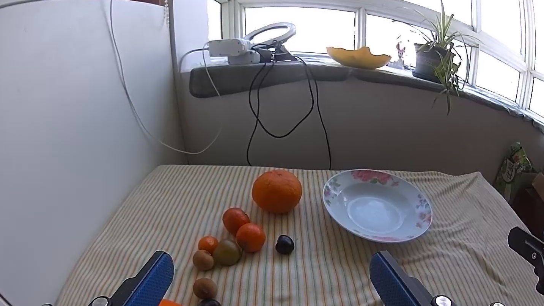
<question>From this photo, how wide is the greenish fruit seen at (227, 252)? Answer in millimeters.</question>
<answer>30 millimeters wide.</answer>
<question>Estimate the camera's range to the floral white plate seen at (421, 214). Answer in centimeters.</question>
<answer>That's 29.7 centimeters.</answer>
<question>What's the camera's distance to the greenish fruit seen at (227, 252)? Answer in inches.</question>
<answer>10.4 inches, roughly.</answer>
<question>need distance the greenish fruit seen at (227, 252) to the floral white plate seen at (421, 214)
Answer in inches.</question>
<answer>About 11.1 inches.</answer>
